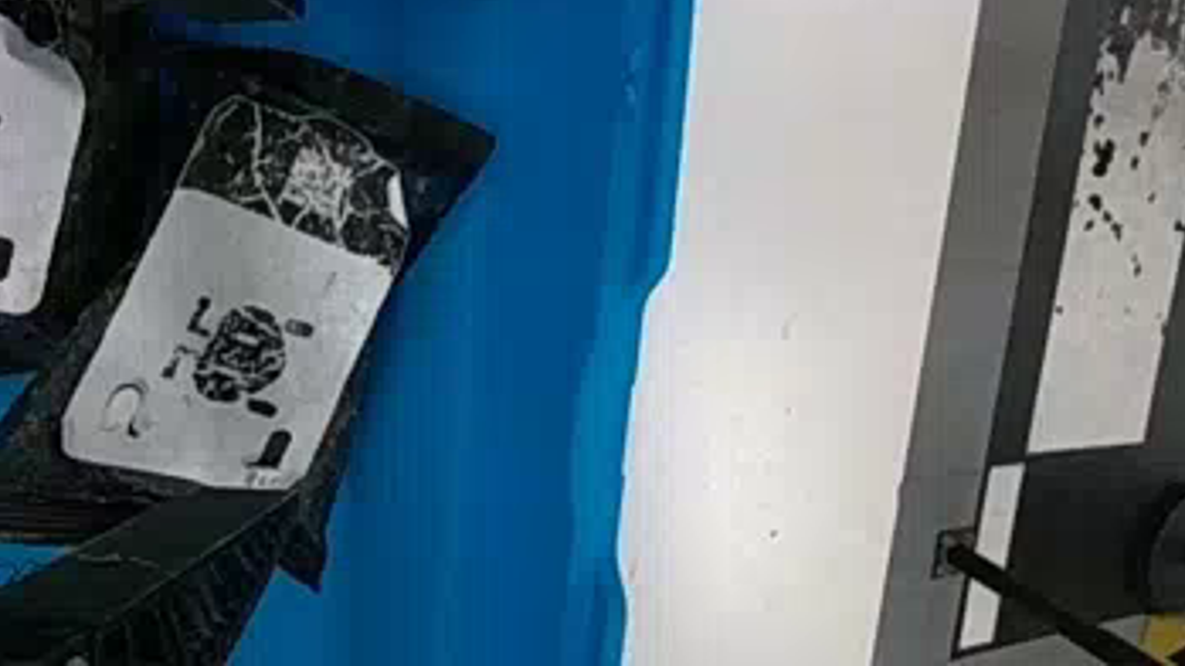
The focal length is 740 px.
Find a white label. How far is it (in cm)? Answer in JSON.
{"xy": [18, 79], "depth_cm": 15.3}
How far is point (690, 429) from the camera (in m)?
0.281
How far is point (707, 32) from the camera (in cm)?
25.9
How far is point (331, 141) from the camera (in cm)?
17.9
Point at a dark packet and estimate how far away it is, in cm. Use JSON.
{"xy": [334, 164], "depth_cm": 17.9}
